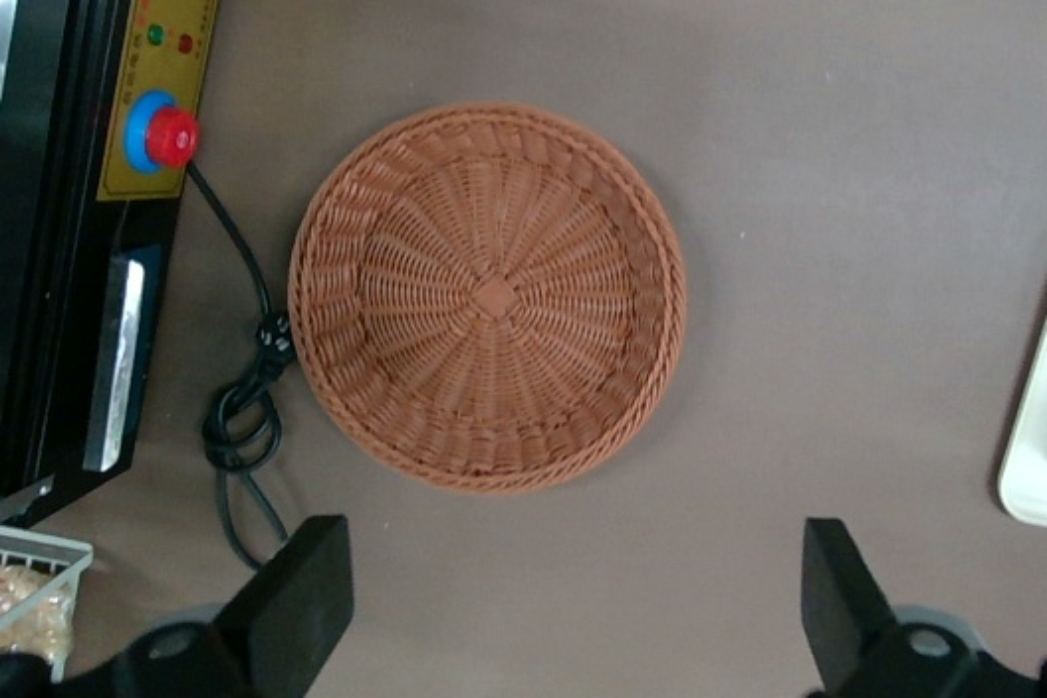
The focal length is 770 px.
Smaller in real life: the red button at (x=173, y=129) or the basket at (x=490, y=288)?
The red button
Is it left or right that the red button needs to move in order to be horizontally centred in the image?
Right
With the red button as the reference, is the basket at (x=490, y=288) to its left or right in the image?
Right
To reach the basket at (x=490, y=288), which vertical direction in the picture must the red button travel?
Down
